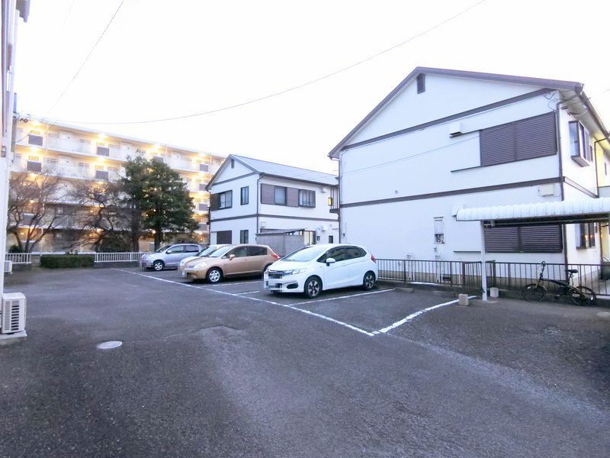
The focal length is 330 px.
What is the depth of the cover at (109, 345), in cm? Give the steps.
Edge pixels: (97, 347), (122, 343)
Real size ≈ 38.9 cm
Size in pixels = sqrt((122 - 97)^2 + (347 - 343)^2) = 25 px
Depth = focal length * real size / size in pixels = 330 * 38.9 / 25 = 513.5 cm
